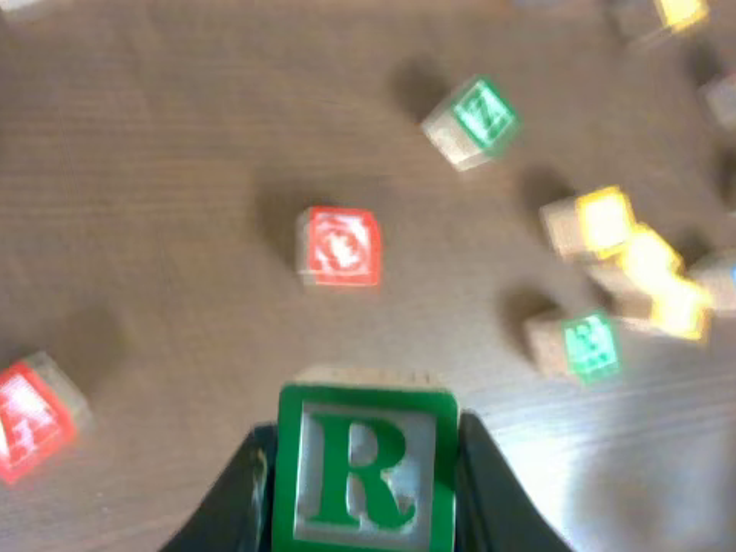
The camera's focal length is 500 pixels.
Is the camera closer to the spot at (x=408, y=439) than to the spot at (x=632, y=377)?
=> yes
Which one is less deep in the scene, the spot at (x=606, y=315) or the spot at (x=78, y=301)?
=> the spot at (x=78, y=301)
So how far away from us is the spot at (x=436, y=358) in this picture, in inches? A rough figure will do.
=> 11 in
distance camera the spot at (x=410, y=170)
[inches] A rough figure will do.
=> 11 in
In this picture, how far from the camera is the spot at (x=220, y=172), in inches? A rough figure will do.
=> 10 in
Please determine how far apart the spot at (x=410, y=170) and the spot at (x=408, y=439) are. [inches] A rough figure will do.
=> 8 in
